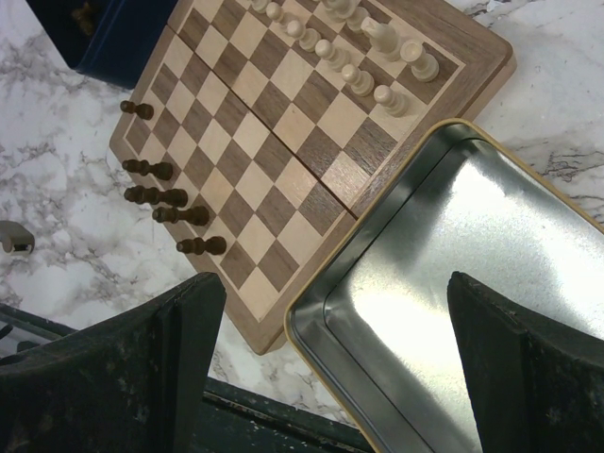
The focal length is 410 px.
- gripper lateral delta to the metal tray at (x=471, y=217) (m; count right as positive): 0.09
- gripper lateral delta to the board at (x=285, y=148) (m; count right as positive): -0.04
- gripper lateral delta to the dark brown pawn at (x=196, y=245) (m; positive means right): -0.12
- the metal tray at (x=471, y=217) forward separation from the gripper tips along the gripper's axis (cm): 10
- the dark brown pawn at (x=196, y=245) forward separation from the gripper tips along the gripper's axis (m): 0.12
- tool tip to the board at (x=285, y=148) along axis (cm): 17
